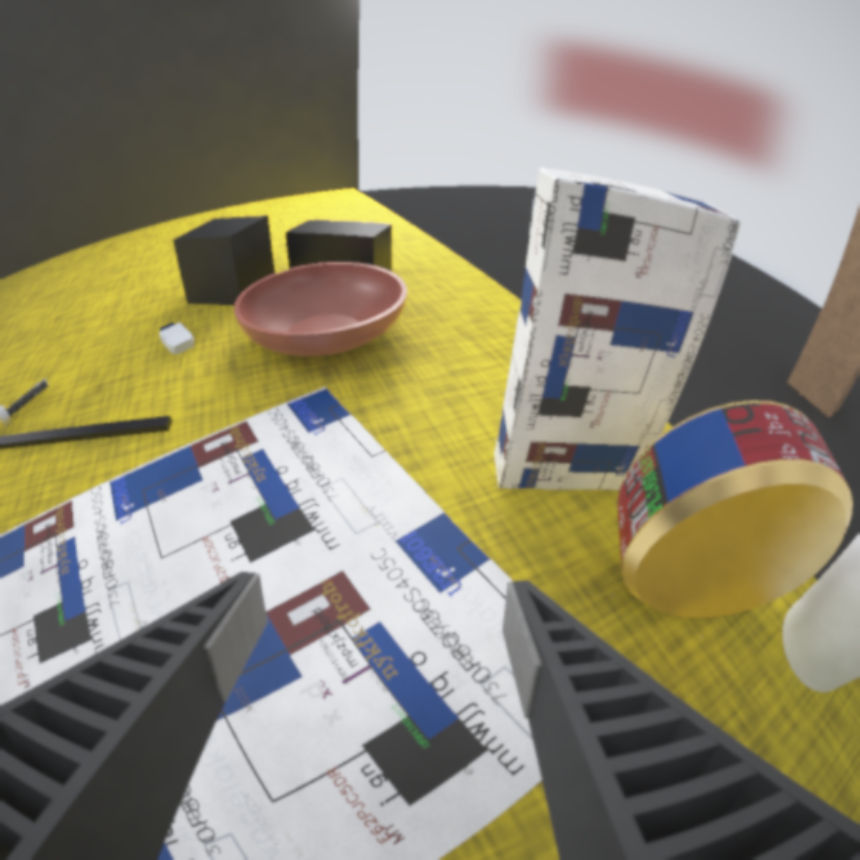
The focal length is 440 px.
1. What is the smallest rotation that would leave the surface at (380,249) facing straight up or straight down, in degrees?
90°
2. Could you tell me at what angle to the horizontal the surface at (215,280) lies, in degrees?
90°
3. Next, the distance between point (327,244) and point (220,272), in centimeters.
9.1 cm
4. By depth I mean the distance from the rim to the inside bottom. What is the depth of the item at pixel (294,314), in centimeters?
2.9 cm
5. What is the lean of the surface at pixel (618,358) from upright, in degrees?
0°
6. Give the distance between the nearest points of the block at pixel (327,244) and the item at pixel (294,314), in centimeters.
2.7 cm
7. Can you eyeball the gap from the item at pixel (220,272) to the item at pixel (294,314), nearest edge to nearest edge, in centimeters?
3.7 cm
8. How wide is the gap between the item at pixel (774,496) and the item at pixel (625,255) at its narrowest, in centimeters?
2.8 cm
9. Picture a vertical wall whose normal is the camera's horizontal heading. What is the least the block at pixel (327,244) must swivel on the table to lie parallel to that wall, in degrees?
16°
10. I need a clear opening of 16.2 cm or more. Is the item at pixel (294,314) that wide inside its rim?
no
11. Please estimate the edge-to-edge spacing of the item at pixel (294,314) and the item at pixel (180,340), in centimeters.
4.3 cm
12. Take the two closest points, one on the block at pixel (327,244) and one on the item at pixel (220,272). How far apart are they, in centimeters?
1.6 cm
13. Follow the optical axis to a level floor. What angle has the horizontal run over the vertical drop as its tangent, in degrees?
48°
